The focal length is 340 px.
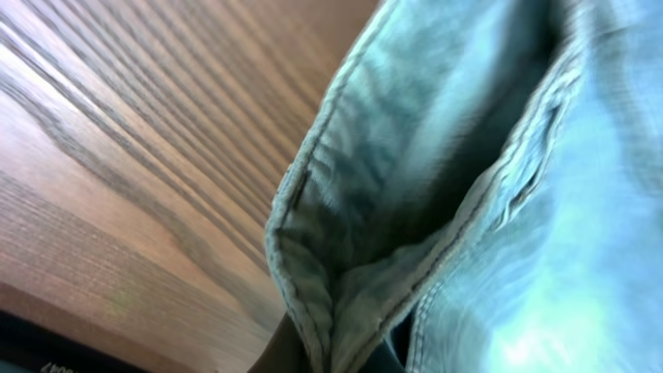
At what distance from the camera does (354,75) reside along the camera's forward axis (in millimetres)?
160

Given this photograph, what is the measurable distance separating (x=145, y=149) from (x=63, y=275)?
0.094 m

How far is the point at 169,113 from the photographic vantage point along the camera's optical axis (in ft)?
0.528

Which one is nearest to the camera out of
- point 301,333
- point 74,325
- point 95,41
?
point 301,333

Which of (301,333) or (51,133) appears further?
(51,133)

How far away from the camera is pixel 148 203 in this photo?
17.9 centimetres

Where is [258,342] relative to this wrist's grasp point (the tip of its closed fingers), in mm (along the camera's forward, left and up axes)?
(143, 52, -76)

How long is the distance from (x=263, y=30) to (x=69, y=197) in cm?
13.0

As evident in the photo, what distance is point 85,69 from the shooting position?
5.79 inches

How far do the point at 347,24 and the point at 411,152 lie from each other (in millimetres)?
71

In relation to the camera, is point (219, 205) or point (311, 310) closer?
point (311, 310)

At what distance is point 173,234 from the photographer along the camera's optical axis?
19.0 cm

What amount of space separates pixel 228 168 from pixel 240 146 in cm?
1.4

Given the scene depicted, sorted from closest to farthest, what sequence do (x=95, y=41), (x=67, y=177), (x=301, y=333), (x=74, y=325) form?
(x=301, y=333)
(x=95, y=41)
(x=67, y=177)
(x=74, y=325)

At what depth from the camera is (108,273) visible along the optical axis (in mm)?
194

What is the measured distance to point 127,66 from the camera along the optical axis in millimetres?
149

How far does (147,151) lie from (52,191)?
5.3 centimetres

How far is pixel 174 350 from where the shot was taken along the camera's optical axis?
0.229 meters

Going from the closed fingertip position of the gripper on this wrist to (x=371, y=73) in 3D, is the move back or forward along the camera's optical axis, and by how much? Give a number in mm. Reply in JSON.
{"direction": "forward", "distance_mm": 66}

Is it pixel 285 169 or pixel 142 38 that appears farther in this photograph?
pixel 285 169

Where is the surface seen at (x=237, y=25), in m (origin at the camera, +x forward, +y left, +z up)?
(0.149, 0.042, 0.072)

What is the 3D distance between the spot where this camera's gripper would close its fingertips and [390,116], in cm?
10.7

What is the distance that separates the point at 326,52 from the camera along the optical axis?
16.1cm

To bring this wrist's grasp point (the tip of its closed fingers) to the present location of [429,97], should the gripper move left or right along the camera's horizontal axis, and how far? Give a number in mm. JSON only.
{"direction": "right", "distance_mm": 50}

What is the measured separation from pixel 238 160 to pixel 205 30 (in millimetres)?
63

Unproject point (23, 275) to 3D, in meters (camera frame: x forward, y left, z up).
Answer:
(0.185, 0.172, -0.049)

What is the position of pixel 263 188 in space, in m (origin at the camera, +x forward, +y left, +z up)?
(0.186, 0.038, 0.000)
